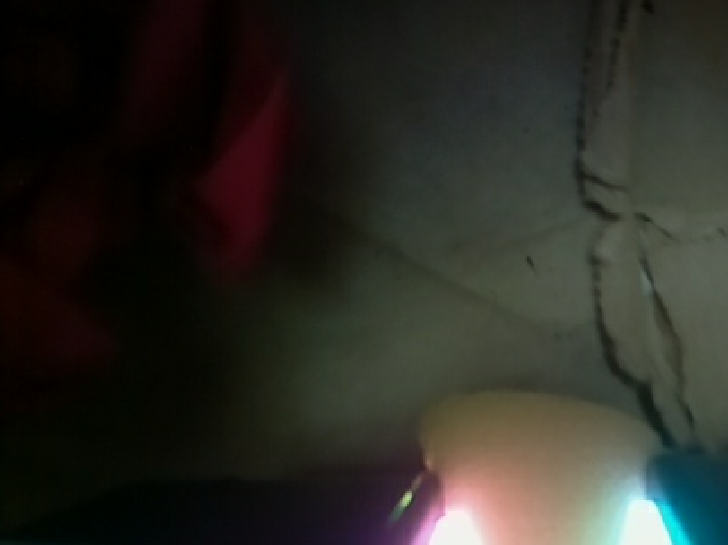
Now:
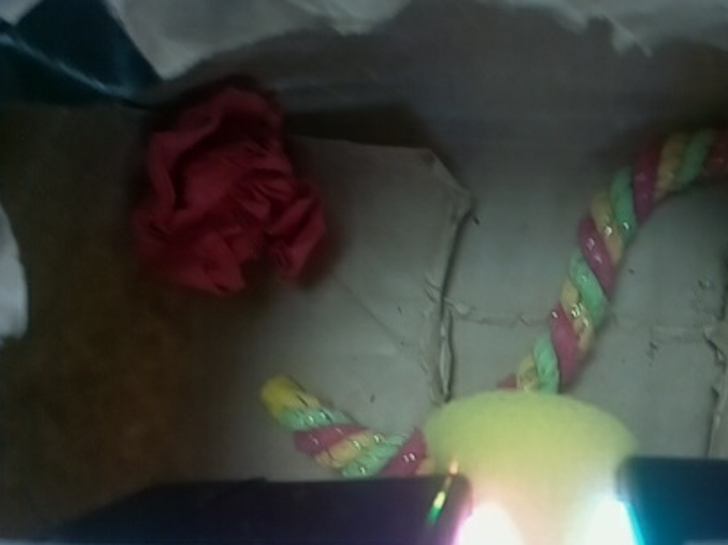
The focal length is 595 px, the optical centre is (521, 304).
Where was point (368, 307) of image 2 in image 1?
[465, 279]
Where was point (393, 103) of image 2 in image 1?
out of view
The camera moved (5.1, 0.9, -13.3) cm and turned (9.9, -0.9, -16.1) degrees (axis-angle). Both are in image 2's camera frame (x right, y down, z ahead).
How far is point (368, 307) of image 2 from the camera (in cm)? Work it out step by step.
Match in image 1: (465, 279)
Lens distortion: small
Without the rotation = (465, 279) rotated by (-9.9, 0.9, 16.1) degrees = (469, 367)
Disparity in x = 469 - 368 = 101 px
Pixels from centre = 469 - 521 = -52 px
Depth = (focal length × move right - pixels from centre × move ahead) / disparity = (595 × 5.1 - (-52) × (-13.3)) / 101 = (3034.5 - 691.6) / 101 = 2342.9 / 101 = 23.2 cm
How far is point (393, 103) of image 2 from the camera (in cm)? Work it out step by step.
Match in image 1: out of view, so can't triangulate
Depth by eye ≈ 22.0 cm
